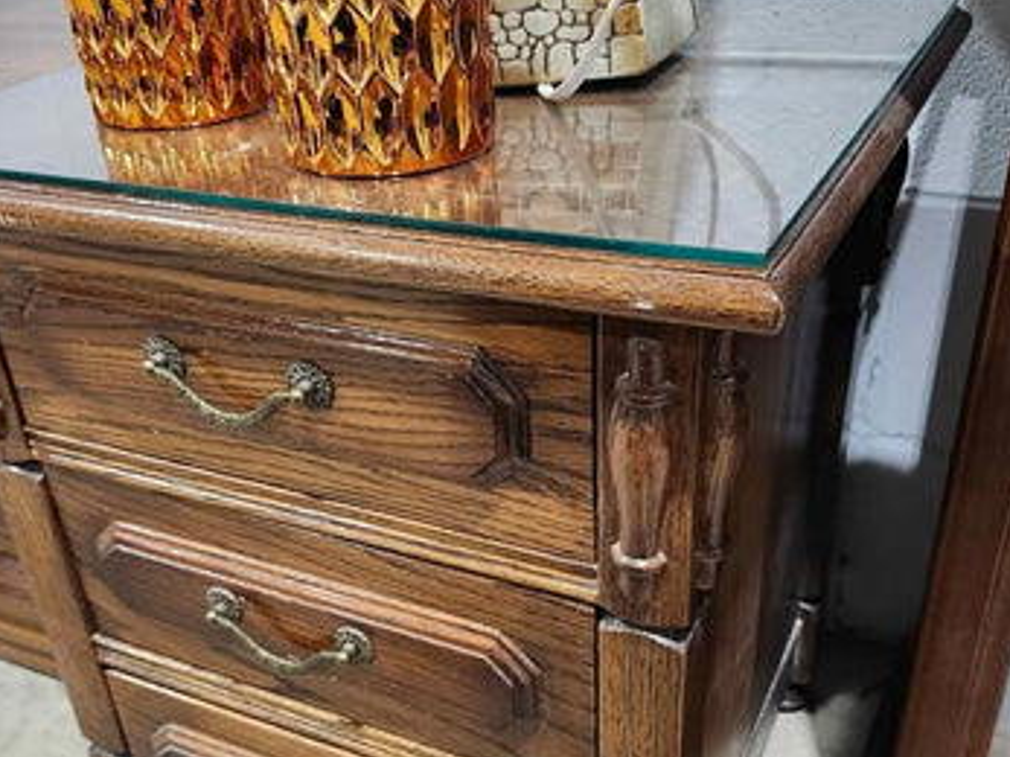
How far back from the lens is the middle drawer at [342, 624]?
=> 104.6 cm
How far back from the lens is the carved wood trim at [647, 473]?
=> 85.0 cm
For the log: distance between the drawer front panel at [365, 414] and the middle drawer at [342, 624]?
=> 17.5 cm
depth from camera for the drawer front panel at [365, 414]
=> 93.8 cm
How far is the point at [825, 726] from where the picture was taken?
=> 151.9 cm
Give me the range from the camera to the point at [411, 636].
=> 101.6 cm
